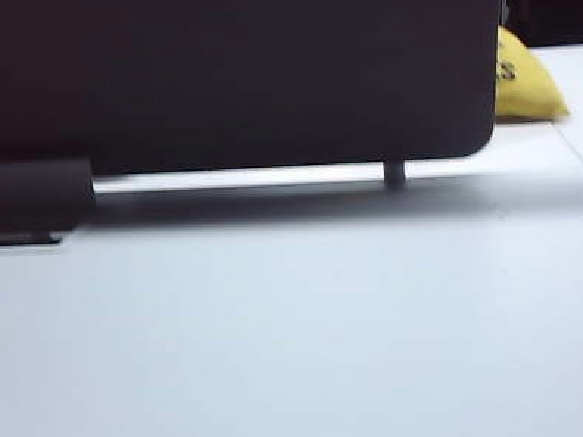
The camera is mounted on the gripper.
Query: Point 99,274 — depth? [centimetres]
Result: 57.0 centimetres
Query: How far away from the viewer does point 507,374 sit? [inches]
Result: 15.2 inches
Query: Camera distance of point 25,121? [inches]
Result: 28.2 inches
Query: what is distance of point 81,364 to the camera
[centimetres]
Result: 44.6 centimetres
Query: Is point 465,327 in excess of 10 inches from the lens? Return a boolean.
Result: true
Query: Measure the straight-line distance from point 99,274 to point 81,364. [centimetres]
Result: 13.5 centimetres
